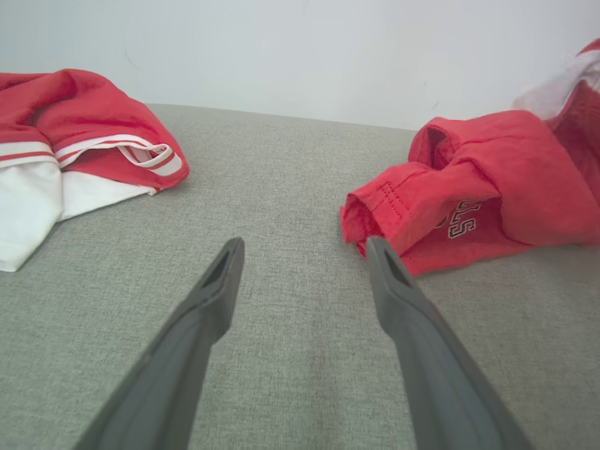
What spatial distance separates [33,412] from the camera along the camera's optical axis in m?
0.138

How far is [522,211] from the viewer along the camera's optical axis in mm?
191

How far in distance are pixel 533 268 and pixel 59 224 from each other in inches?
14.26

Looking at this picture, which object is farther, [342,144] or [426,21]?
[426,21]

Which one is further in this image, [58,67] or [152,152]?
[58,67]

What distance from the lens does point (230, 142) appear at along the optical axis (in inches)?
13.60

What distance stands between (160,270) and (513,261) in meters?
0.258

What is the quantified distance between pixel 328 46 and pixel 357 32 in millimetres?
56

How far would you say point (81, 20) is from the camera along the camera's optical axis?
1.836 ft

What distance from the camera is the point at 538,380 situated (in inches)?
6.54

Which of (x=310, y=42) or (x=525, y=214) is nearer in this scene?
(x=525, y=214)

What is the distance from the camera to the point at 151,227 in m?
0.228

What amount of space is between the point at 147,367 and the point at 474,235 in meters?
0.221

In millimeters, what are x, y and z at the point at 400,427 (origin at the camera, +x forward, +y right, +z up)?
(145, 51, -102)

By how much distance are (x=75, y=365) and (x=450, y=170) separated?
24.3 centimetres

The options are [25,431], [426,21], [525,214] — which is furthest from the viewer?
[426,21]

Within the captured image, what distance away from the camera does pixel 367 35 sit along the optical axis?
55.3 centimetres

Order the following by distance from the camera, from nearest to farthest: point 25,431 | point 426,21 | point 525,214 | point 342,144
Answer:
point 25,431 < point 525,214 < point 342,144 < point 426,21

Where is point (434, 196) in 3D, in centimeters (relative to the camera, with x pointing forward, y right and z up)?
(17.3, 7.7, 1.6)

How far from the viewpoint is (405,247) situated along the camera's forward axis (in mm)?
184

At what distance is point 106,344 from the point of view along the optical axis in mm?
164

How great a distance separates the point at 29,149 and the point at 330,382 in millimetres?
282

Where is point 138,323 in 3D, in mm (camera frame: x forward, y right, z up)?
(173, -95, -58)
